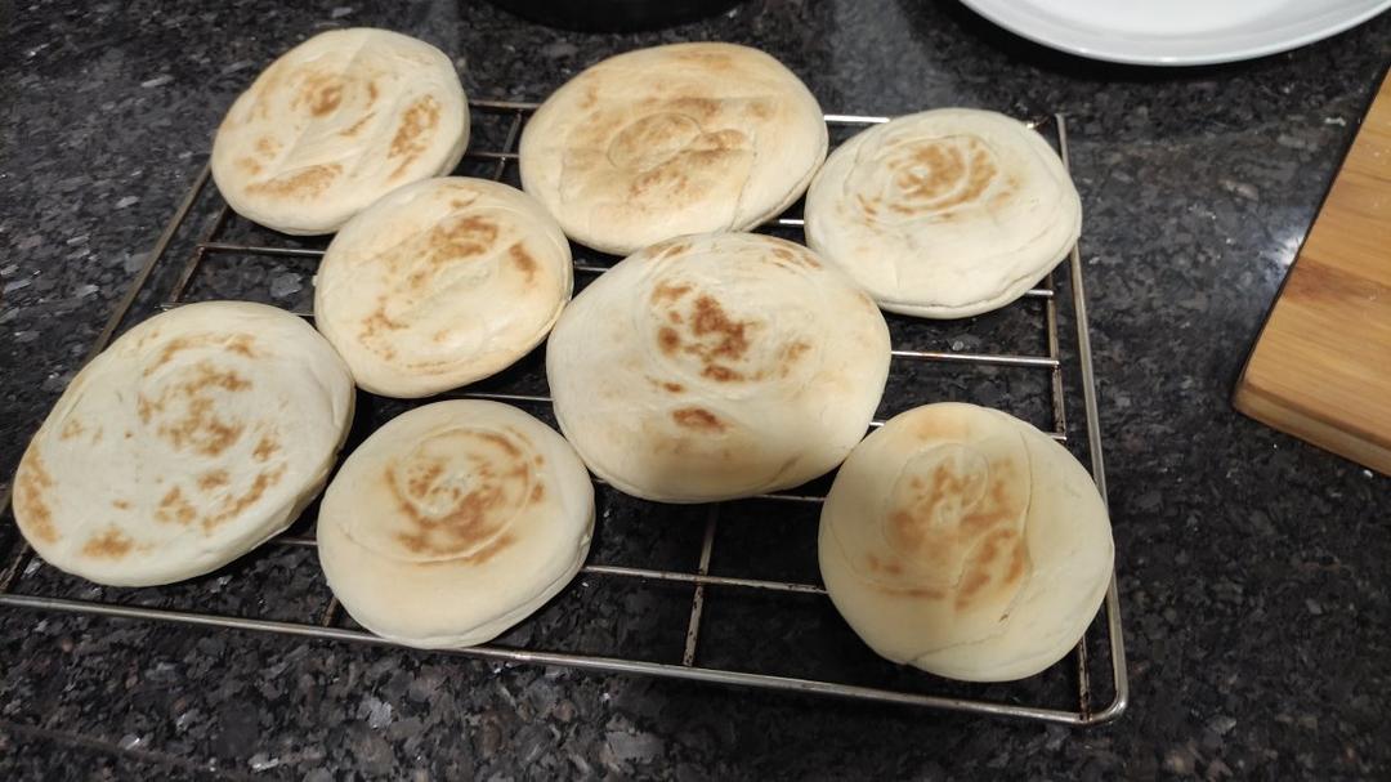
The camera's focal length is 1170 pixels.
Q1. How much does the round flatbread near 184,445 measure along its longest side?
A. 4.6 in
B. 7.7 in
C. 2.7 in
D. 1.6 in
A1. A.

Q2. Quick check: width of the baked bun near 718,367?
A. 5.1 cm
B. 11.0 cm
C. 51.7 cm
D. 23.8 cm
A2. B.

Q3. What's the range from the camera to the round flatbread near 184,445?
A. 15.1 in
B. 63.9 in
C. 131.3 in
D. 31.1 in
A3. A.

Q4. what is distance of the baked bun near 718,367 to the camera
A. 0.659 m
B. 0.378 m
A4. B.

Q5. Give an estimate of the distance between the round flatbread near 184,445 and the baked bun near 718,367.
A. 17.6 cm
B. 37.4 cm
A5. A.

